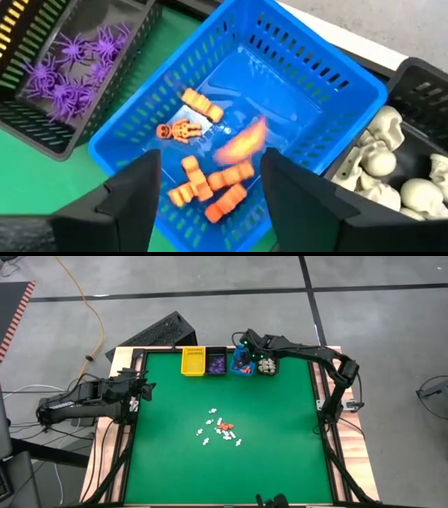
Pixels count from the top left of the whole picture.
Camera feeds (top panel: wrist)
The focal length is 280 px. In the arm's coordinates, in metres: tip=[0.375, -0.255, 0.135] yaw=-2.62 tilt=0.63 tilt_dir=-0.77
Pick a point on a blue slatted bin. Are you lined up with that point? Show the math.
Blue slatted bin: pixel (320, 109)
Where the gripper would land if lowered vertically: (225, 172)
Offset right in the picture: about 0.074 m
Offset up in the picture: about 0.048 m
Picture right, in the arm's axes = (cos(yaw), sin(yaw)) = (cos(-2.62), sin(-2.62)) = (-0.867, -0.498)
Picture up, in the arm's axes = (-sin(yaw), cos(yaw)) = (0.498, -0.867)
Move = offset right * picture right + offset up * picture up = 0.074 * (-0.867, -0.498) + 0.048 * (0.498, -0.867) = (-0.040, -0.078) m
Goal = tip + move = (0.375, -0.255) + (-0.040, -0.078) = (0.335, -0.333) m
Distance to move = sqrt((-0.040)^2 + (-0.078)^2) = 0.088 m
Lined up (within 0.02 m)? 0.088 >= 0.02, so no
